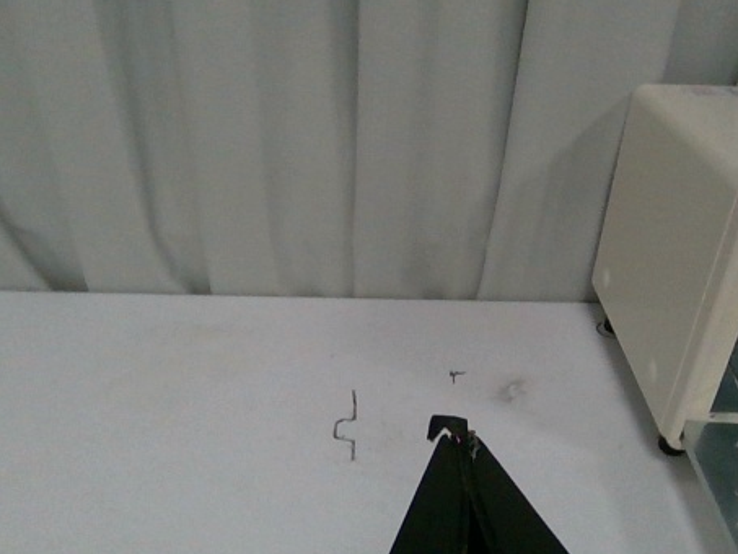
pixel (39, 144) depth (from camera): 530 mm.
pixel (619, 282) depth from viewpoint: 487 mm.
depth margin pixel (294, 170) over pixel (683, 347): 150 mm.
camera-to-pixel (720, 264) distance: 339 mm.
